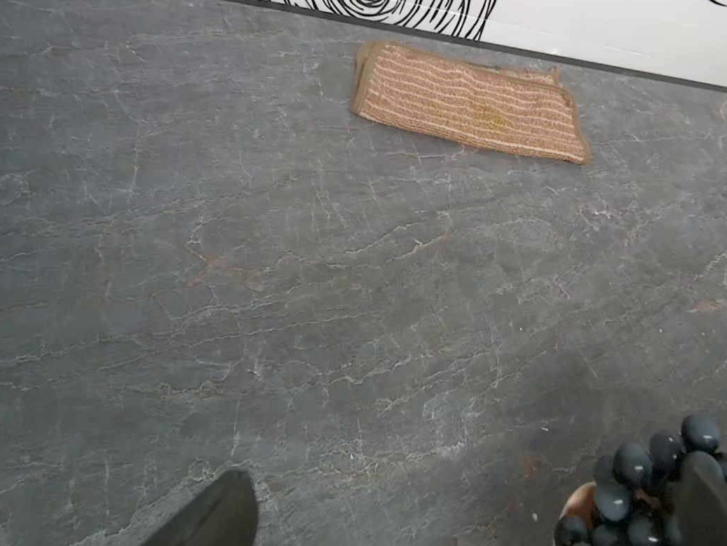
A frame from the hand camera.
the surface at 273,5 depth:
53.8 cm
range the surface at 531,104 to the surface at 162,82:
35.4 cm
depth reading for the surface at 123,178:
38.8 cm
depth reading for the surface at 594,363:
35.7 cm
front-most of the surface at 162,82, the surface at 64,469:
the surface at 64,469
